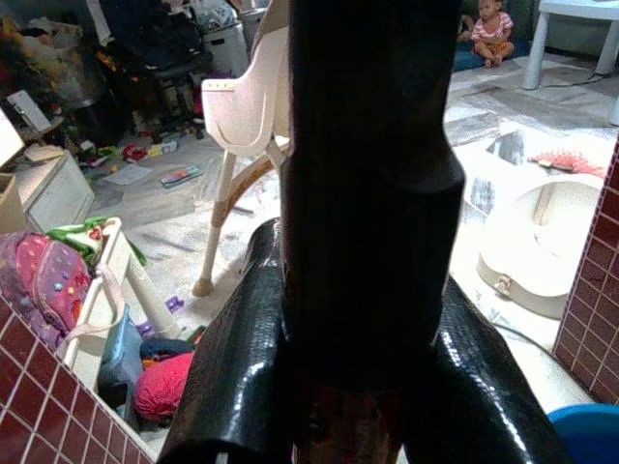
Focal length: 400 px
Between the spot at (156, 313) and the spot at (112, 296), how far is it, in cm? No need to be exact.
Approximately 27 centimeters.

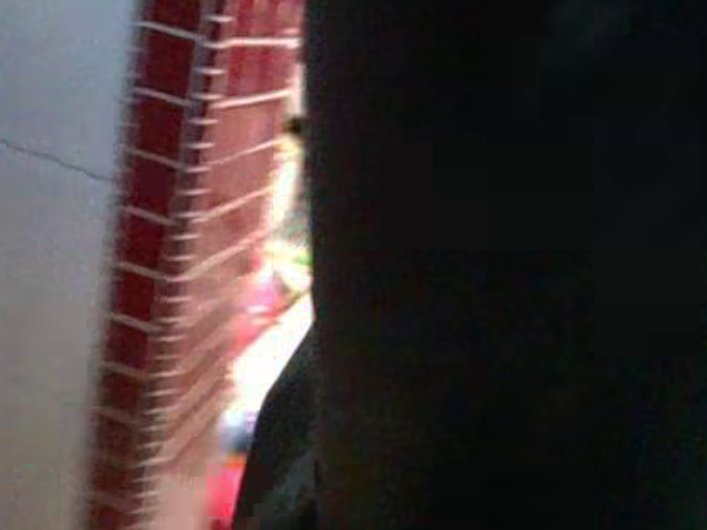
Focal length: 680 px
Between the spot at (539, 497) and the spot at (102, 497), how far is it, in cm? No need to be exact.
Approximately 66 centimeters.

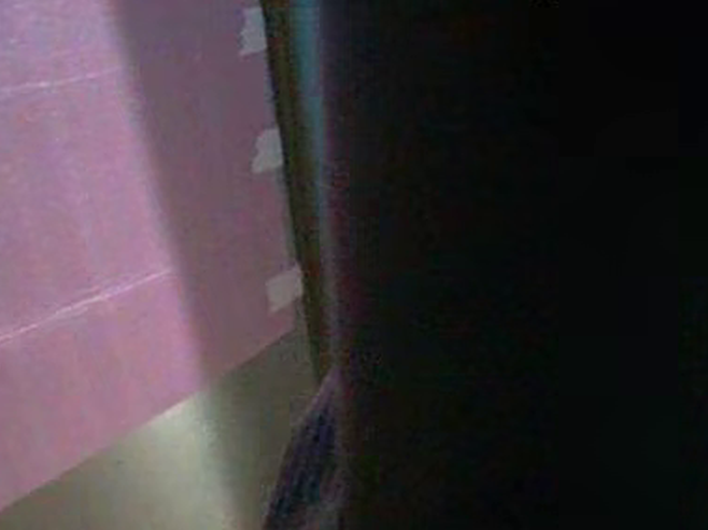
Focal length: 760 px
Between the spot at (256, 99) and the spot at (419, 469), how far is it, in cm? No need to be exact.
Approximately 60 centimeters.

